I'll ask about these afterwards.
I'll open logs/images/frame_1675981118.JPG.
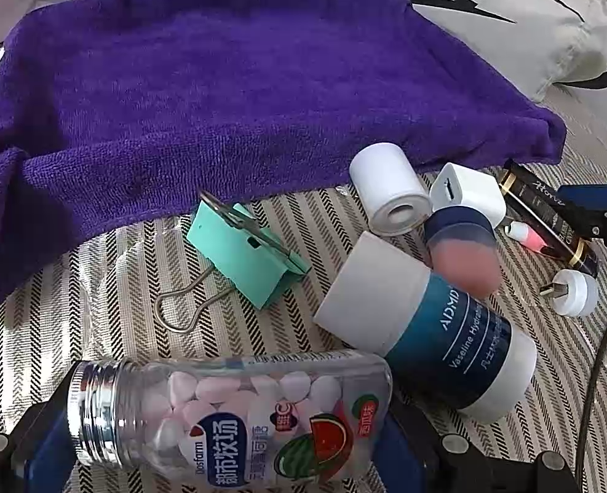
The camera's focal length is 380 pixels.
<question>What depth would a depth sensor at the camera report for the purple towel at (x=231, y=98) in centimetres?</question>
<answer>19.7</answer>
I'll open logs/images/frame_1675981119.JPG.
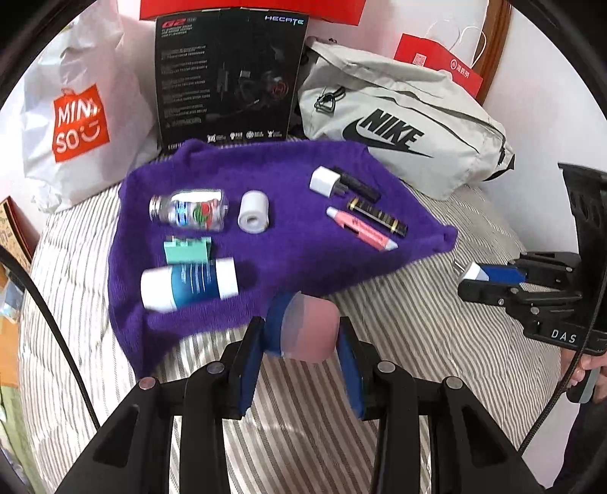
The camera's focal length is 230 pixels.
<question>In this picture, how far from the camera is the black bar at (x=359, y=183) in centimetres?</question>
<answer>29.3</answer>
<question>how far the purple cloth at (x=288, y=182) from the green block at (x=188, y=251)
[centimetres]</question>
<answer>15.9</answer>
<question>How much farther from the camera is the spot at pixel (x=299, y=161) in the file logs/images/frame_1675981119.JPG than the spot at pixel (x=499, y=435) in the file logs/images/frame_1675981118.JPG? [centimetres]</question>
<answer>18.7</answer>
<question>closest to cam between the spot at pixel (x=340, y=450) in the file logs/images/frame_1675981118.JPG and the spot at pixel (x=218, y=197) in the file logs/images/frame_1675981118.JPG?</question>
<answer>spot at pixel (x=340, y=450) in the file logs/images/frame_1675981118.JPG</answer>
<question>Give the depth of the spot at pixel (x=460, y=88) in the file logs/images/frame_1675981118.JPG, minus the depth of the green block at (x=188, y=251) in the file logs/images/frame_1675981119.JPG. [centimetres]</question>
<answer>8.3</answer>
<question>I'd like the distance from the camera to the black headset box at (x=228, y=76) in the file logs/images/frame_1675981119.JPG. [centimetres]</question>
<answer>23.7</answer>
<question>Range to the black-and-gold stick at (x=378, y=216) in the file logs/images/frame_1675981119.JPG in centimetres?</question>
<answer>26.3</answer>
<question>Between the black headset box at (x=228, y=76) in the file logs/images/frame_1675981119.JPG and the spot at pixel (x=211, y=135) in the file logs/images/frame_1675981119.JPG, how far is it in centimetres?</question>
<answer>10.1</answer>
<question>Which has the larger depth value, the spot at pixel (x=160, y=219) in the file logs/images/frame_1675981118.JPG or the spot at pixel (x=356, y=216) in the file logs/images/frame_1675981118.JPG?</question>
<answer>spot at pixel (x=356, y=216) in the file logs/images/frame_1675981118.JPG</answer>
